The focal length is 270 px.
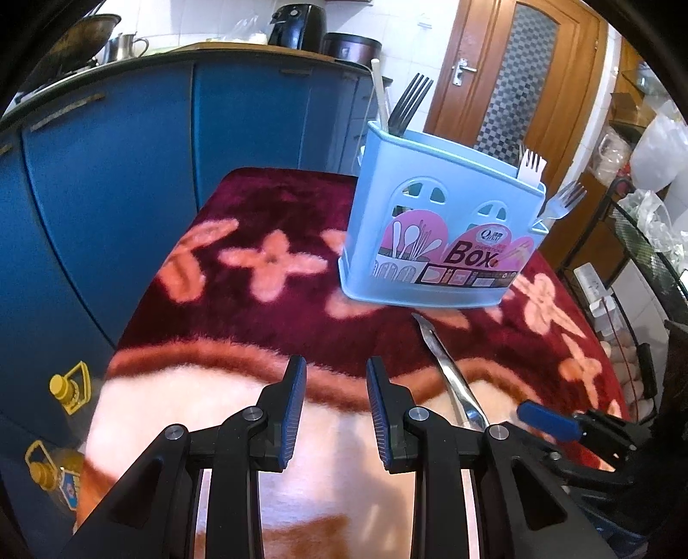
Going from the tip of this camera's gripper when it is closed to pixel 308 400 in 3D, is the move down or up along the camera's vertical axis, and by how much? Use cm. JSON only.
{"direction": "down", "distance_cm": 3.1}

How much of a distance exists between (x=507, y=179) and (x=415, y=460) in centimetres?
18.5

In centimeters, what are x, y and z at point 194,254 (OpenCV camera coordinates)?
(-14.4, -3.9, 23.5)

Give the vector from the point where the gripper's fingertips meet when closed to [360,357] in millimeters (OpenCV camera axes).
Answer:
(15, 10, 55)

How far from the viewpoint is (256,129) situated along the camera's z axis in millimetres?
626

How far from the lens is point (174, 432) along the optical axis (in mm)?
63

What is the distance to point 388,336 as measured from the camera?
8.08 inches

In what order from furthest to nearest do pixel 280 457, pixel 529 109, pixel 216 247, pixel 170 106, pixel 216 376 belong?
pixel 529 109 > pixel 170 106 > pixel 216 247 > pixel 216 376 > pixel 280 457

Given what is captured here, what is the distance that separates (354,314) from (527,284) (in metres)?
0.277

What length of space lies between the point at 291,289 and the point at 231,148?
22.97 inches

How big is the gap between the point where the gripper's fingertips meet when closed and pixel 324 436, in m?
0.050

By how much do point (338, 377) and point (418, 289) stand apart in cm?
10.9

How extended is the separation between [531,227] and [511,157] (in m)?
1.405

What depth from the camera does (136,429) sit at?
0.111 metres

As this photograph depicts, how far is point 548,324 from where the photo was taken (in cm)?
25.9

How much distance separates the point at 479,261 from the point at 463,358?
84 mm

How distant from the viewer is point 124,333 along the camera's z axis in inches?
6.09

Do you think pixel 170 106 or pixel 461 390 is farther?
pixel 170 106

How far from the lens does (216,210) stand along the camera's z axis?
0.973ft

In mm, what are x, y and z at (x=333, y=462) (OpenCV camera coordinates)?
(-3, 95, 129)

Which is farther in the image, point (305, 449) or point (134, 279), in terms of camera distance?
point (134, 279)

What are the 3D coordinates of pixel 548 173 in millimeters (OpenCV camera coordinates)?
(1174, -680, 1027)

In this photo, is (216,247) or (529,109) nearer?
(216,247)

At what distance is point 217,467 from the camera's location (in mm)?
53

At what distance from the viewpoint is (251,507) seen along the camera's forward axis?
4.4 cm

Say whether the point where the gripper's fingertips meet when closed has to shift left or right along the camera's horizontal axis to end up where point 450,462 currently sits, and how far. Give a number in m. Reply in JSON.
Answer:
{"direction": "right", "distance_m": 0.030}

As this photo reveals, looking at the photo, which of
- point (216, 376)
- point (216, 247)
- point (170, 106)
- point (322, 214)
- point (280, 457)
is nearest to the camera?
point (280, 457)
